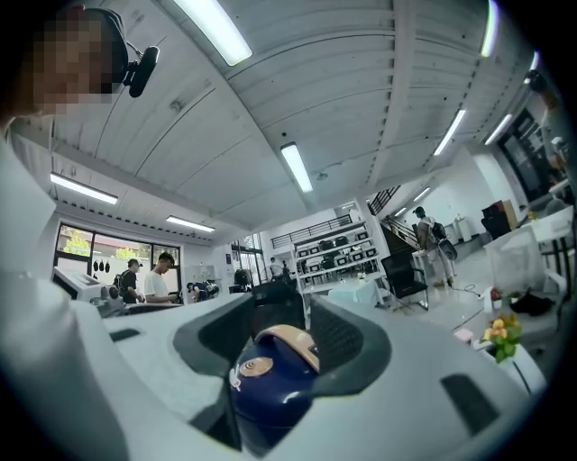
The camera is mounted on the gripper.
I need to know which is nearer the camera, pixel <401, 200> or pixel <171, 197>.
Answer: pixel <171, 197>
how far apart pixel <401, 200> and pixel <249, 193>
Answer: ~5.27 meters
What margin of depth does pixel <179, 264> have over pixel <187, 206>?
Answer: ~1.34 meters
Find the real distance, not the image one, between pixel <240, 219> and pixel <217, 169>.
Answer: ~1.94 meters
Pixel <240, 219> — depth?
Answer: ~3.75 meters
